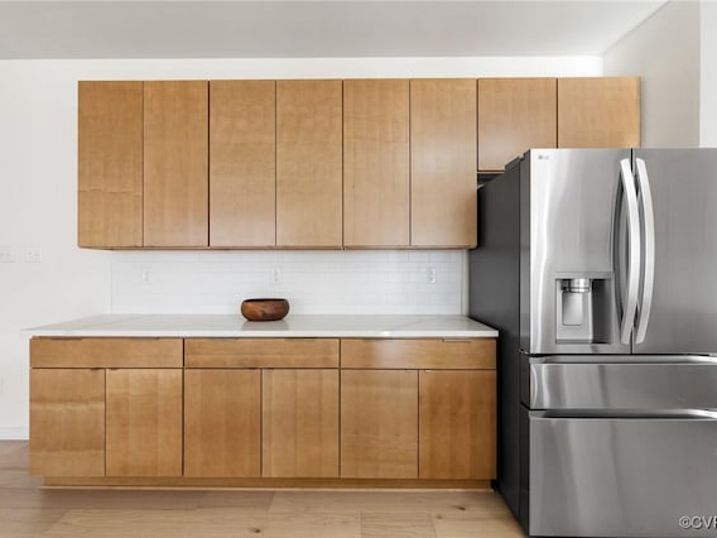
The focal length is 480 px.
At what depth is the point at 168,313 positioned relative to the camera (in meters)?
3.34

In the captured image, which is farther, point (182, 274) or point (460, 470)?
point (182, 274)

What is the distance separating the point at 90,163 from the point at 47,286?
106 cm

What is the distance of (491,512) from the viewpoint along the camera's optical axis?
8.02ft

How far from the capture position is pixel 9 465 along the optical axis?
2.97 meters

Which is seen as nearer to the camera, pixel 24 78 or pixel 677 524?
pixel 677 524

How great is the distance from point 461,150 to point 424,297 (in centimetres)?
101

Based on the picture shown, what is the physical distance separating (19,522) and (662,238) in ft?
10.7

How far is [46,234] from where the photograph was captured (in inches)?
134

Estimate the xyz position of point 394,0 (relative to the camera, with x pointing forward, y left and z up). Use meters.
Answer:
(2.69, -0.20, 1.49)

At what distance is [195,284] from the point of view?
132 inches

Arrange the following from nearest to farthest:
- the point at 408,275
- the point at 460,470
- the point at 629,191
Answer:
the point at 629,191 → the point at 460,470 → the point at 408,275

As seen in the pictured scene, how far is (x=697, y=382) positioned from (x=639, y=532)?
2.30 ft

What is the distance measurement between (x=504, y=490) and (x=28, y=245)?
11.4 feet

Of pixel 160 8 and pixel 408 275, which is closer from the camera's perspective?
pixel 160 8

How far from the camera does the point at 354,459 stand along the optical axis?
2572 mm

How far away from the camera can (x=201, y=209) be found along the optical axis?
2949 mm

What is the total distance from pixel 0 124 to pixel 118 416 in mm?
2337

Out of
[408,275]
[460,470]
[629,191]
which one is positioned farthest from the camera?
[408,275]

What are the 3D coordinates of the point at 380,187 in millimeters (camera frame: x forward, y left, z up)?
(2935, -133, 494)

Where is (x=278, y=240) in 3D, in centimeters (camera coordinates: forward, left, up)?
(296, 49, 17)

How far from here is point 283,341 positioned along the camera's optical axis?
8.47 ft

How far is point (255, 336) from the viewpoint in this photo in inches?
102
